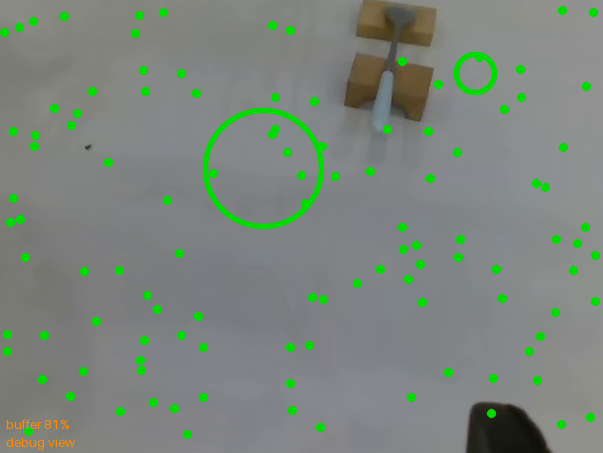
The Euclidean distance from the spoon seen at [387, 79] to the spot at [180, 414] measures 27.1 centimeters.
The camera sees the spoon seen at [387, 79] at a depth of 54.6 centimeters.
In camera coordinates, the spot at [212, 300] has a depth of 49.7 centimeters.
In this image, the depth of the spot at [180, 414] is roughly 45.7 centimeters.
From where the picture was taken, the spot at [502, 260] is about 52.0 centimeters away.
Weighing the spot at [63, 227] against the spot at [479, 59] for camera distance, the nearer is the spot at [63, 227].
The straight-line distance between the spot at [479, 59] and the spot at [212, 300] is 29.3 centimeters.
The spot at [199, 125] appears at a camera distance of 57.1 centimeters.
